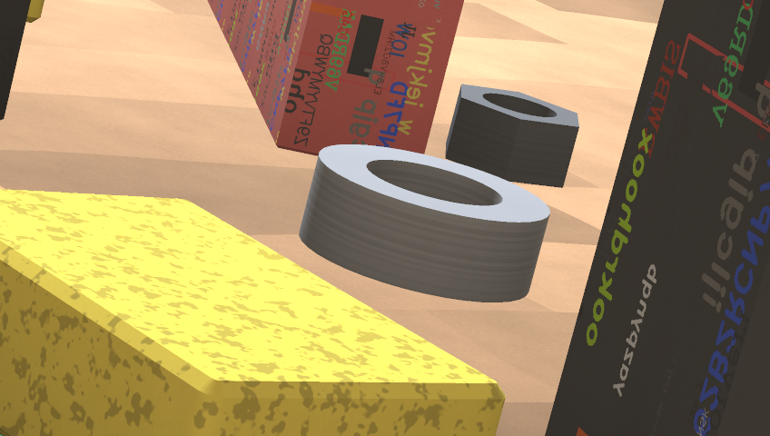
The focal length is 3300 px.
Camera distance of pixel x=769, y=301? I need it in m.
0.539 m

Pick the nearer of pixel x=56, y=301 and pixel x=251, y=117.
pixel x=56, y=301

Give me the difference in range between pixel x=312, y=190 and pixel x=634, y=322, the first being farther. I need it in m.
0.169 m

